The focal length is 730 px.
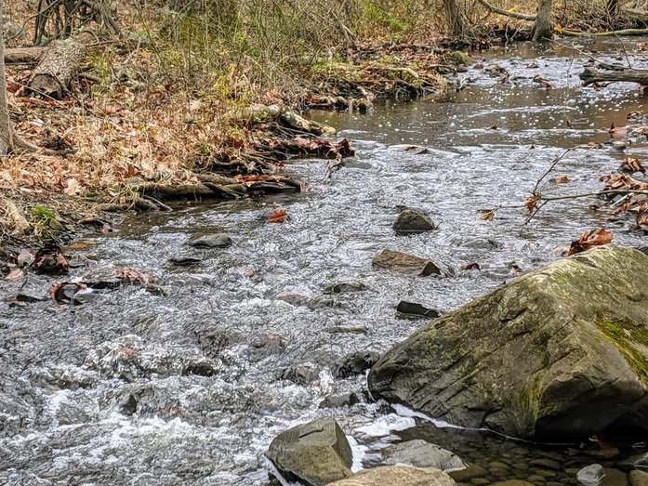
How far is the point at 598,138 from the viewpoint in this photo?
9.59m

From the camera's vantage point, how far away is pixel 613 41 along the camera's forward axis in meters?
19.3

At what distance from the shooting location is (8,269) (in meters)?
5.62

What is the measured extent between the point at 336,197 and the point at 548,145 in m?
3.36

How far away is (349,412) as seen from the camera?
375cm

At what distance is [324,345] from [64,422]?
1510 mm

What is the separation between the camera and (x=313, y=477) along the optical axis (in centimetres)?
304

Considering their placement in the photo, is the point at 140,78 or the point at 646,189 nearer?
the point at 646,189

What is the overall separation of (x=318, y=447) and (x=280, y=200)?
15.2 feet

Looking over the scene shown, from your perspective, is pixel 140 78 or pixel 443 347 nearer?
pixel 443 347

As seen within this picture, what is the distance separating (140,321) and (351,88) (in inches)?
381

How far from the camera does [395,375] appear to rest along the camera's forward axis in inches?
152

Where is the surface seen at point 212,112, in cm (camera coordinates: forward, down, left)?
(907, -162, 139)

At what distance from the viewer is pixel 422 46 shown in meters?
17.6

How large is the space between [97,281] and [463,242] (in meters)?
2.90

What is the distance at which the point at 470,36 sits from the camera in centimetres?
1978

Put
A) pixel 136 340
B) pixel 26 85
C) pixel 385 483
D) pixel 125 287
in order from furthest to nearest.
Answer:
pixel 26 85 → pixel 125 287 → pixel 136 340 → pixel 385 483

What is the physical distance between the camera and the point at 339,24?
1573cm

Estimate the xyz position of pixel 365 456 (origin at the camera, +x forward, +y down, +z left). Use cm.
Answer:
(332, 97, -19)

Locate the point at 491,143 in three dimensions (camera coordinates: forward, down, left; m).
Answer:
(9.66, -1.30, -2.19)

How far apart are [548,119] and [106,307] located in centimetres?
804

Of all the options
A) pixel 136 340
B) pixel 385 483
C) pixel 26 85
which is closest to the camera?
pixel 385 483

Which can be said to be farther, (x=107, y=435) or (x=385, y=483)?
(x=107, y=435)
